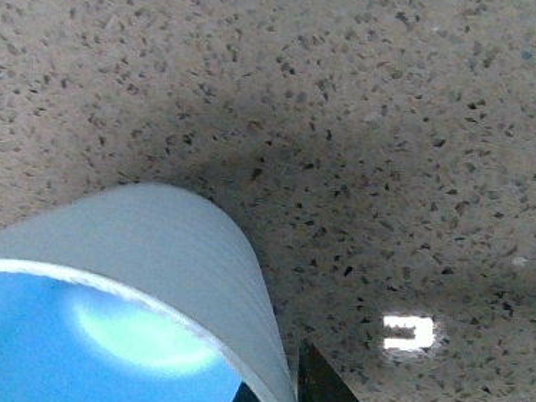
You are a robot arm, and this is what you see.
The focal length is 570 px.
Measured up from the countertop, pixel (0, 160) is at 0.000 meters.
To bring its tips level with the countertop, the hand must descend 0.052 meters.
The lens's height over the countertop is 0.149 meters.
